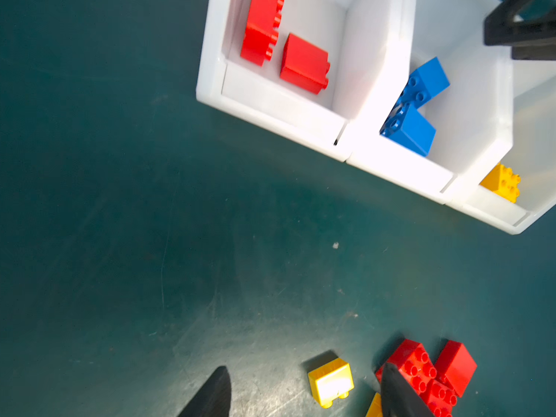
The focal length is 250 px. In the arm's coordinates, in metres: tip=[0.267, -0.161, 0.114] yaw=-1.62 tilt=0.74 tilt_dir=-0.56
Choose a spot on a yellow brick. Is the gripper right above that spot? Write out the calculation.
Yellow brick: at (330, 378)
Where the gripper would land: (251, 311)
Gap right in the picture: about 0.058 m
Gap up in the picture: about -0.049 m
Picture right, in the arm's axes = (cos(yaw), sin(yaw)) = (cos(-1.62), sin(-1.62)) = (-0.049, -0.999)
Picture up, in the arm's axes = (-sin(yaw), cos(yaw)) = (0.999, -0.049)
Move = gap right * picture right + gap up * picture up = 0.058 * (-0.049, -0.999) + (-0.049) * (0.999, -0.049) = (-0.052, -0.056) m
Target = tip + move = (0.267, -0.161) + (-0.052, -0.056) = (0.215, -0.217) m
Distance to move = sqrt((-0.052)^2 + (-0.056)^2) = 0.076 m
Lined up (within 0.02 m)? 0.076 >= 0.02, so no
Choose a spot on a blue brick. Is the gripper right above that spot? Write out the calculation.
Blue brick: at (407, 128)
Where the gripper would land: (251, 311)
Gap right in the picture: about 0.128 m
Gap up in the picture: about 0.145 m
Picture right, in the arm's axes = (cos(yaw), sin(yaw)) = (cos(-1.62), sin(-1.62)) = (-0.049, -0.999)
Picture up, in the arm's axes = (-sin(yaw), cos(yaw)) = (0.999, -0.049)
Move = gap right * picture right + gap up * picture up = 0.128 * (-0.049, -0.999) + 0.145 * (0.999, -0.049) = (0.139, -0.135) m
Target = tip + move = (0.267, -0.161) + (0.139, -0.135) = (0.406, -0.296) m
Distance to move = sqrt(0.139^2 + (-0.135)^2) = 0.194 m
Lined up (within 0.02 m)? 0.194 >= 0.02, so no
